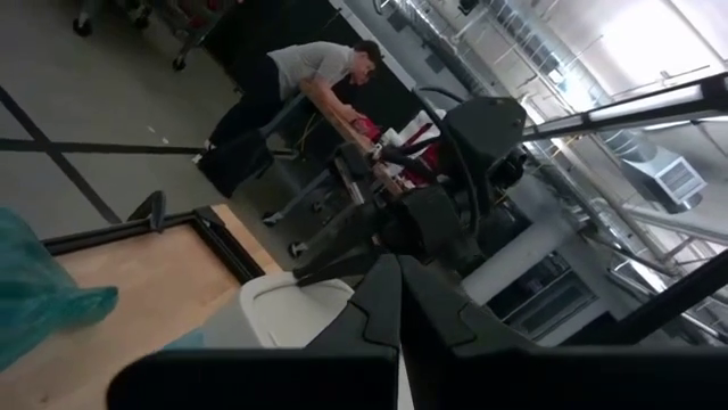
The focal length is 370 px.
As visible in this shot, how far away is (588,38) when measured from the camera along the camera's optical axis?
10.729ft

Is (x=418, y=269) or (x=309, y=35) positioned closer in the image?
(x=418, y=269)

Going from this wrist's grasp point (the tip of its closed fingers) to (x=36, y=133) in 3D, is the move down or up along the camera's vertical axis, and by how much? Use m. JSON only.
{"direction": "up", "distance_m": 0.377}

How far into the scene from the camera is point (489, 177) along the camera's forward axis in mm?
335

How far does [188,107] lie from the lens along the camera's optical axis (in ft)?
10.750

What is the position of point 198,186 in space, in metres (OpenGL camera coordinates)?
(-1.155, 0.152, -2.525)

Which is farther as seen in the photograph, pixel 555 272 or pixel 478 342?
pixel 555 272

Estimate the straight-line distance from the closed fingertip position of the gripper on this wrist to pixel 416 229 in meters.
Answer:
0.190

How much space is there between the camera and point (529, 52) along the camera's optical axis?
3.740 meters

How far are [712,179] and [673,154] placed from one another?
365mm

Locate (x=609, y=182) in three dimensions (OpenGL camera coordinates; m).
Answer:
(2.930, 0.307, -4.405)

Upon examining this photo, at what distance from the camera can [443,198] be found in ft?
1.068

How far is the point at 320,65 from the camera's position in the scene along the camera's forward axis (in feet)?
8.786

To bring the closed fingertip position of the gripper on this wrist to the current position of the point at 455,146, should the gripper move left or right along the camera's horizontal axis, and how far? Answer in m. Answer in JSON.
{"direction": "right", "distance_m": 0.067}

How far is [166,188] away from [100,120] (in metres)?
0.557

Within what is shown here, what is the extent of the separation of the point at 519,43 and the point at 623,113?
1.864m

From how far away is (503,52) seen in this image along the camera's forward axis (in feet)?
13.931

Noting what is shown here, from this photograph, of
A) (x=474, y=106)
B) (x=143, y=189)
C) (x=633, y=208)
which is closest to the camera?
(x=474, y=106)

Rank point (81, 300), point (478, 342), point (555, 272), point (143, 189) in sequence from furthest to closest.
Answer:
point (555, 272) → point (143, 189) → point (81, 300) → point (478, 342)

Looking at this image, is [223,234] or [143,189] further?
[143,189]

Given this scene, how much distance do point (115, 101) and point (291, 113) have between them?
3.886 feet

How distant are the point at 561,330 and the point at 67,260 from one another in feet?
18.982

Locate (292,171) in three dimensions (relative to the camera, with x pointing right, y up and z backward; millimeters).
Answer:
(-616, 309, -3094)

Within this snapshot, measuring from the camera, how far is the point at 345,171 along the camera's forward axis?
357 millimetres

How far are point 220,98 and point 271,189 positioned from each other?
141.8 centimetres

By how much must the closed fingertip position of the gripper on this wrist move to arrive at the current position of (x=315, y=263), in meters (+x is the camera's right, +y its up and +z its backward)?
(-0.056, -0.031, -0.226)

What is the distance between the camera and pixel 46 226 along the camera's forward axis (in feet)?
4.812
